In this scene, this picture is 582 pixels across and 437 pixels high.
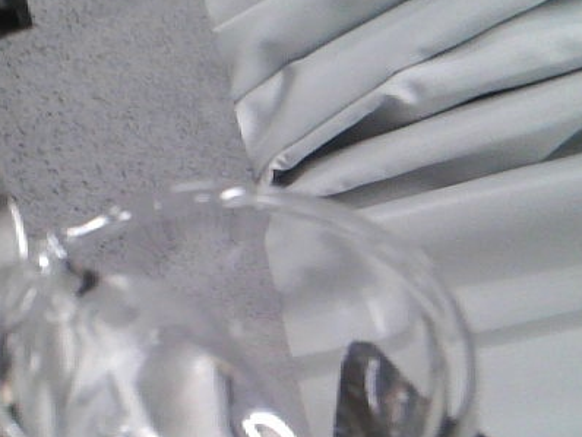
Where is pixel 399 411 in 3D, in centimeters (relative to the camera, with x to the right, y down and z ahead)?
(1.4, 2.4, 9.2)

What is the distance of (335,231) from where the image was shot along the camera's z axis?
153 mm

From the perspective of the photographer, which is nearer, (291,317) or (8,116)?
(291,317)

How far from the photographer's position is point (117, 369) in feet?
0.30

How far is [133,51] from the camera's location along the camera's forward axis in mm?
465

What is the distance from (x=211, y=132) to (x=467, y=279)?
0.22 meters

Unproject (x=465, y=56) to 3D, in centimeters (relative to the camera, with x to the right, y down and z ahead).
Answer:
(11.7, -10.9, 49.3)

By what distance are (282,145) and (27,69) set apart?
23.8 centimetres

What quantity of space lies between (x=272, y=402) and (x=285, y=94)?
19.11 inches

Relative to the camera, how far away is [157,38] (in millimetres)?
497

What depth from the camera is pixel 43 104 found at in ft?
1.21

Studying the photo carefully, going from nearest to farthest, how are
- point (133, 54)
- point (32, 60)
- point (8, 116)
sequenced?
point (8, 116) → point (32, 60) → point (133, 54)

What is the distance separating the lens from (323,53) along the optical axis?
55.6cm

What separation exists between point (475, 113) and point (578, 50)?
2.82 inches

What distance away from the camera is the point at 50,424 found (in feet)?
0.28

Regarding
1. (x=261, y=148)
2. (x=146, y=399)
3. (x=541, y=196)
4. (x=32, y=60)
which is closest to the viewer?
(x=146, y=399)

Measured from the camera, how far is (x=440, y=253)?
537mm

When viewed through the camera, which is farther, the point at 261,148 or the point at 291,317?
the point at 261,148

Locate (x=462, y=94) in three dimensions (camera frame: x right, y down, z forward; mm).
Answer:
(116, -85, 498)

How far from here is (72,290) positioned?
86mm

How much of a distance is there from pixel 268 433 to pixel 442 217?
1.433ft

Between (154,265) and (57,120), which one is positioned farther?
(57,120)

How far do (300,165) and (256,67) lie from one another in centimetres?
9.0
